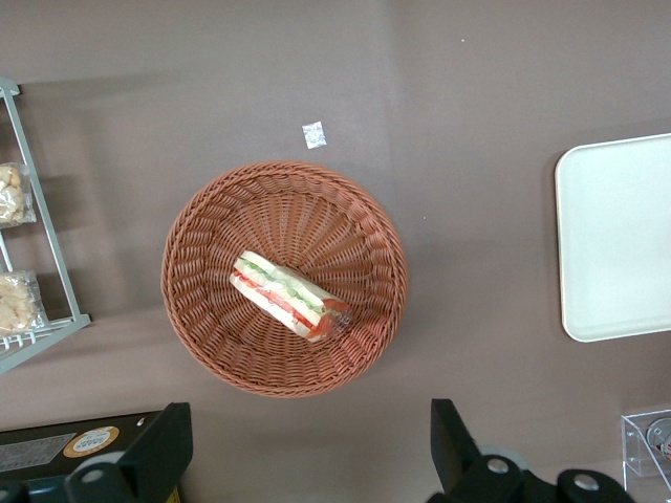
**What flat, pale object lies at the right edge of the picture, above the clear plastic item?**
A white tray

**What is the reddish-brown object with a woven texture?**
It is a round wicker basket.

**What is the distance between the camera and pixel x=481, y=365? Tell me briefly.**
Estimated at 568 mm.

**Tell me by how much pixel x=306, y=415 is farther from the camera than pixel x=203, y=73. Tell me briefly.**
by 77 mm

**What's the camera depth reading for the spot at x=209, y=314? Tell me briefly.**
534 mm from the camera.

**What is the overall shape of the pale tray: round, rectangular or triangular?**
Rectangular

